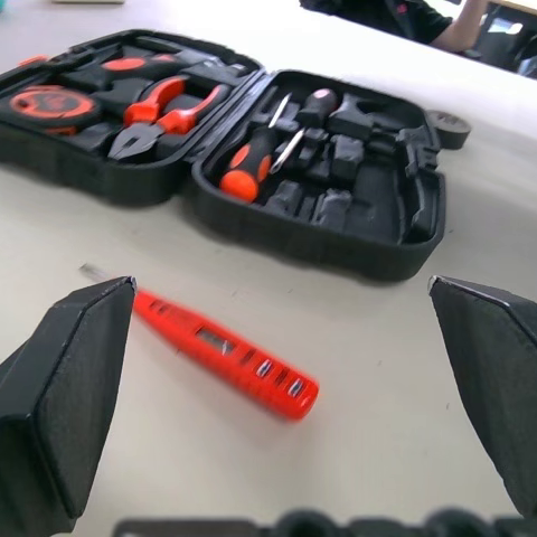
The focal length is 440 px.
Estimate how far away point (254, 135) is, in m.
0.30
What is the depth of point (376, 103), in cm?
39.7
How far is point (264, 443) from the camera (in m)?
0.16
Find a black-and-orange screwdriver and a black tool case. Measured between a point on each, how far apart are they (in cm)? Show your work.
Black-and-orange screwdriver: pixel (250, 167), depth: about 25.5 cm
Black tool case: pixel (388, 215), depth: about 27.8 cm
Gap in the image plane: about 9.1 cm
Depth gap = 27.8 - 25.5 = 2.3 cm
Total distance = sqrt(gap in the image plane^2 + depth gap^2) = sqrt(9.1^2 + 2.3^2) = 9.4 cm
